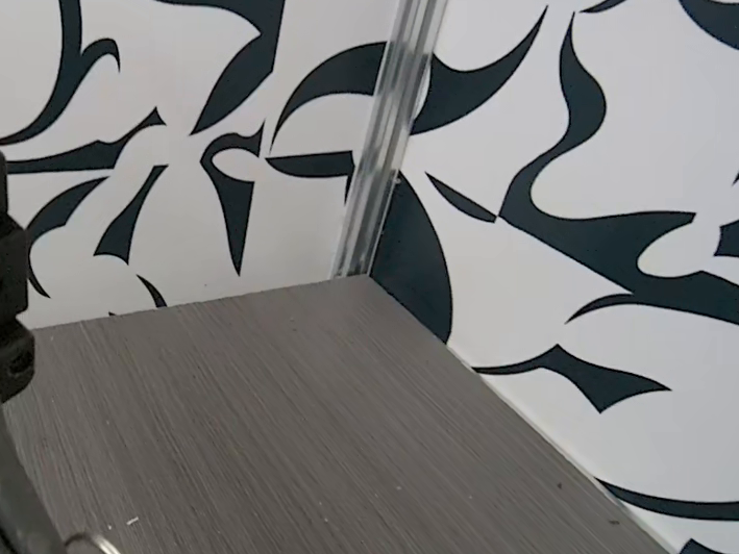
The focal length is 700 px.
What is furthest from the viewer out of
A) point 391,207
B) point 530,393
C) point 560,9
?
point 391,207

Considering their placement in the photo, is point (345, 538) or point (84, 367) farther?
point (84, 367)

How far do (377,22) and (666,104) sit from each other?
0.283m

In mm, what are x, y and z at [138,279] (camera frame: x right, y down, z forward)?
(-255, 2, 757)

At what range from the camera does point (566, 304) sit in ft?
2.348

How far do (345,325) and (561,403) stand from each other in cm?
20.0

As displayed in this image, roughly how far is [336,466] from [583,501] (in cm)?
19.1

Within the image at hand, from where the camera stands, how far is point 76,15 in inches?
23.30

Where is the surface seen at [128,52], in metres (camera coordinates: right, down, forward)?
(-0.222, -0.199, 0.637)

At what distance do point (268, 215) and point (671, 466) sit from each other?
0.426 meters

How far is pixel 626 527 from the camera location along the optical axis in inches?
24.70

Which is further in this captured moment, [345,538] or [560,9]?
[560,9]

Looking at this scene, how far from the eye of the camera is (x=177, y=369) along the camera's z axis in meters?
0.634

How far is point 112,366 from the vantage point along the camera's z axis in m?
0.612

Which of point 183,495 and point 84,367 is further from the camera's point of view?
point 84,367

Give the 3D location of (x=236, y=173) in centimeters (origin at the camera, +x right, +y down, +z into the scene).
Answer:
(-14.6, -10.5, 77.0)

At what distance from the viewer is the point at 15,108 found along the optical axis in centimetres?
59.1

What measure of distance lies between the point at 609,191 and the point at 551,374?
0.158m

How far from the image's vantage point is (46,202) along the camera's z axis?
0.651m

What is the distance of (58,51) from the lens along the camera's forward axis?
1.955 feet

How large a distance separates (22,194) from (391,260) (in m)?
0.435

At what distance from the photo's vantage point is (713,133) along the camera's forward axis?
619mm

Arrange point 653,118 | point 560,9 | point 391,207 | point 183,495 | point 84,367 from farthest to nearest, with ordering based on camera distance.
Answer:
point 391,207, point 560,9, point 653,118, point 84,367, point 183,495
